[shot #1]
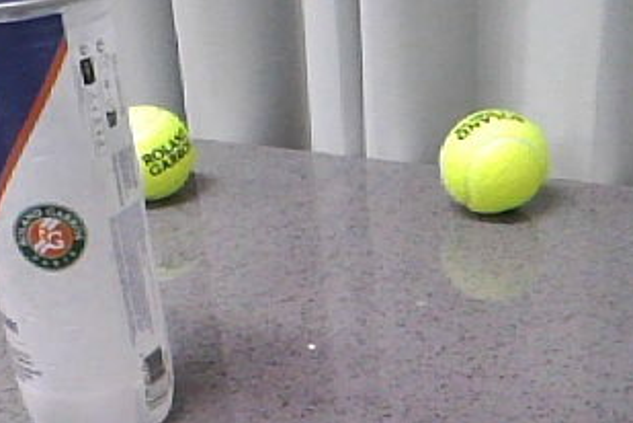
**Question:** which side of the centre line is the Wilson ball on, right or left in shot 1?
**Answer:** Right

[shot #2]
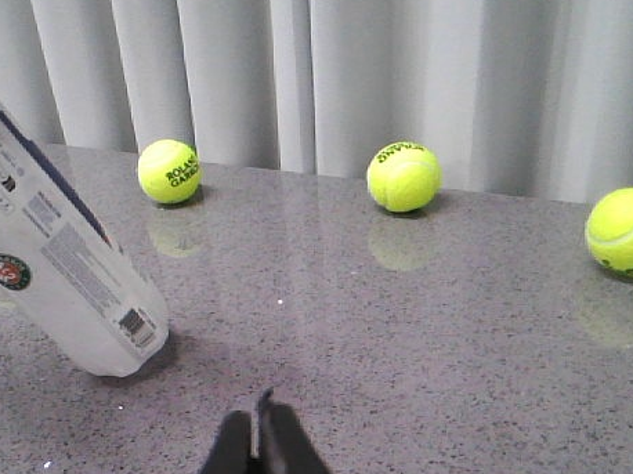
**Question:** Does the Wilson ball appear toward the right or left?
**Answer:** Left

